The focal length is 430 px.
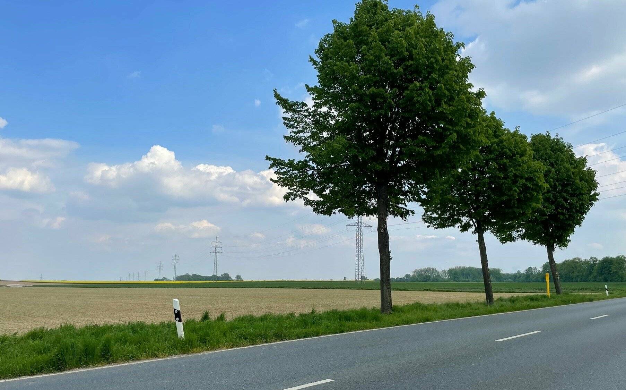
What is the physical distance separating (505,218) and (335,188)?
1183cm

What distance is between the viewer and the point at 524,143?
23.8m

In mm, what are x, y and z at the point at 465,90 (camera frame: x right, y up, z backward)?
(5548, 3785, -15742)

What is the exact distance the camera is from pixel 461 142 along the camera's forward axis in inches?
626

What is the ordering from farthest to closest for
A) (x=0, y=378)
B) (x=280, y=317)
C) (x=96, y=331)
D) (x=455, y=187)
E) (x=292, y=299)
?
(x=292, y=299) > (x=455, y=187) > (x=280, y=317) > (x=96, y=331) > (x=0, y=378)

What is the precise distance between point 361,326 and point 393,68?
8429 millimetres

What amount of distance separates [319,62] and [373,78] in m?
3.51

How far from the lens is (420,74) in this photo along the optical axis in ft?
49.3

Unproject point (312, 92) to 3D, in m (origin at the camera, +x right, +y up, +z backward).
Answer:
(-0.01, 3.97, -16.84)

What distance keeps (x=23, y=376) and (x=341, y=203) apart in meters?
12.1

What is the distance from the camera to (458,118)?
15164mm

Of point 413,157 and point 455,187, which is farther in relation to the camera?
point 455,187

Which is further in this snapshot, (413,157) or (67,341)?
(413,157)

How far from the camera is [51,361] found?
7.57 m

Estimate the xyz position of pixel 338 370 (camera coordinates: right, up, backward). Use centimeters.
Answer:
(40, -273, -676)

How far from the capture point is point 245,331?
10383 mm

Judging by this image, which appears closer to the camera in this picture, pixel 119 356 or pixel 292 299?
pixel 119 356

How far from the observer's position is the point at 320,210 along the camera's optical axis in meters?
17.7

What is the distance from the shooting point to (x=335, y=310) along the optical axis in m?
15.7

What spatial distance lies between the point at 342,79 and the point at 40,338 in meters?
11.9

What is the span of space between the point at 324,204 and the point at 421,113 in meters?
5.06

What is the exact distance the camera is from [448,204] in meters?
23.6

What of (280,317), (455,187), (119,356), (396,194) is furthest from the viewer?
(455,187)
